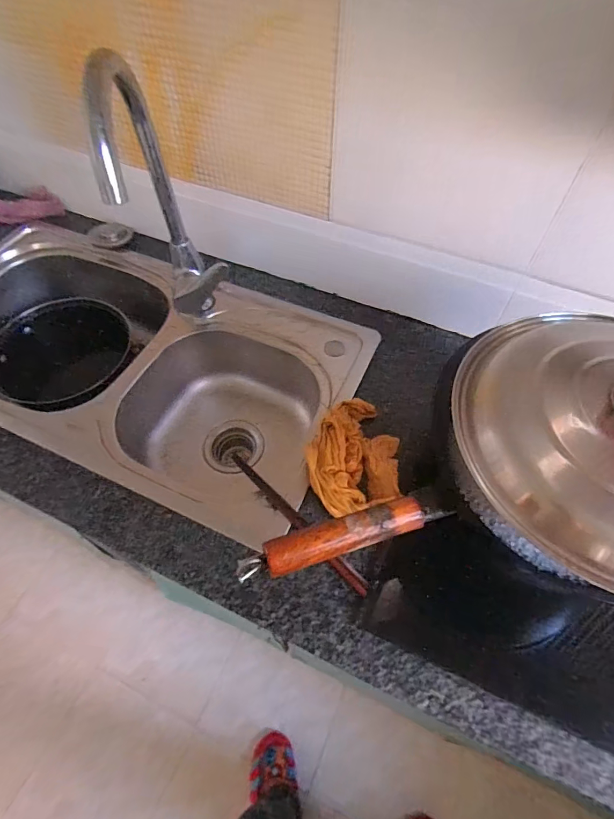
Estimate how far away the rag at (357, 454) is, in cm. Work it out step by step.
Endpoints: (351, 398), (351, 513)
Actual span ≈ 15.9 cm
Span in pixels = 513 - 398 = 115 px
Focal length ≈ 430 px
Depth = focal length * actual span / span in pixels = 430 * 15.9 / 115 = 59.5 cm
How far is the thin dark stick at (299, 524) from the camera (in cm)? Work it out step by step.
Endpoints: (231, 457), (366, 592)
Actual span ≈ 25.1 cm
Span in pixels = sqrt((366 - 231)^2 + (592 - 457)^2) = 191 px
Depth = focal length * actual span / span in pixels = 430 * 25.1 / 191 = 56.5 cm
